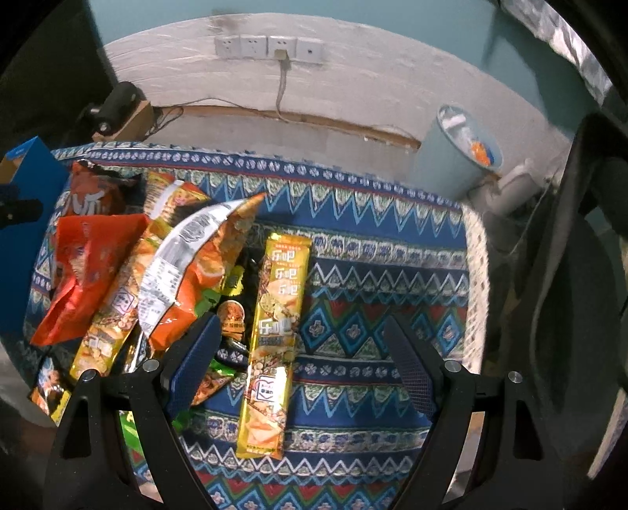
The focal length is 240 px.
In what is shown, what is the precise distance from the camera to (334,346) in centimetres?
22.4

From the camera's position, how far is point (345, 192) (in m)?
0.251

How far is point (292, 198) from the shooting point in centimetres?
25.5

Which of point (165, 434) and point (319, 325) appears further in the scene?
point (319, 325)

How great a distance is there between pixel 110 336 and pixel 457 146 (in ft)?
2.328

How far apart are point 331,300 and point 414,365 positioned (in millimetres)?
163

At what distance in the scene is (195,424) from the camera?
179mm

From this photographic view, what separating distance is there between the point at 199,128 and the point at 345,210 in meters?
0.789

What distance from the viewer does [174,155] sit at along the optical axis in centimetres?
24.9

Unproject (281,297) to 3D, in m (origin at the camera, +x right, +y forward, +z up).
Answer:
(-0.020, 0.208, -0.038)

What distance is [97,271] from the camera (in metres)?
0.140

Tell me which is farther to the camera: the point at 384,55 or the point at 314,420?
the point at 384,55

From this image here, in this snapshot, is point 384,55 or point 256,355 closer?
point 256,355

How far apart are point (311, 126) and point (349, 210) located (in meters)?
0.666

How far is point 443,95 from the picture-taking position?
540 millimetres

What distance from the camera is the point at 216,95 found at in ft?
2.317

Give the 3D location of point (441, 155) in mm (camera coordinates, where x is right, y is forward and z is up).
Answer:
(366, 532, 261)
